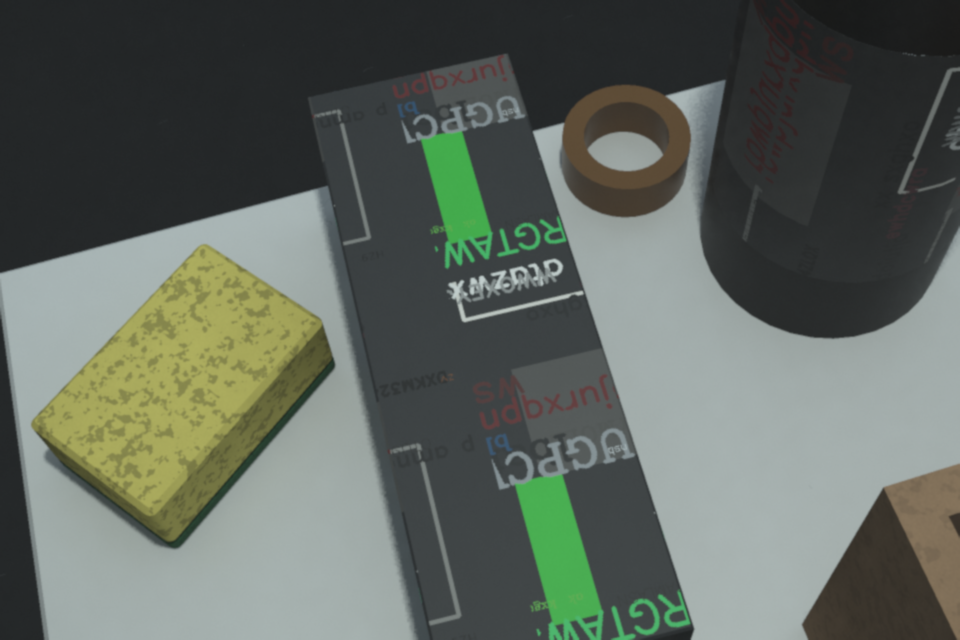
Under 90 centimeters from the camera, the sponge seen at <187, 393>?
Yes
Between the surface at <617, 452> and the surface at <840, 278>, how far is it? Use a full sentence.
Measured point to point, the surface at <840, 278> and the surface at <617, 452> are 11.0 centimeters apart.
Distance between the surface at <930, 579> and the sponge seen at <187, 393> please
Use a full sentence.
The estimated distance from the sponge seen at <187, 393> to the surface at <930, 579> is 24.2 centimeters.
Please determine how far apart the surface at <106, 618> and the surface at <163, 618> are. Use a full sentence.
The Euclidean distance from the surface at <106, 618> to the surface at <163, 618> measures 1.9 centimeters.
Which is at a greater distance from the camera, the surface at <617, 452> or the surface at <930, 579>? Use a full sentence.
In this photo, of the surface at <617, 452> and the surface at <930, 579>, the more distant one is the surface at <617, 452>.
Let me know the depth of the surface at <832, 470>. Use a full sentence.
The surface at <832, 470> lies at roughly 45.3 centimeters from the camera.
What's the range from the camera to the surface at <732, 334>? Use a full sentence.
From where the picture was taken, the surface at <732, 334> is about 47.9 centimeters away.
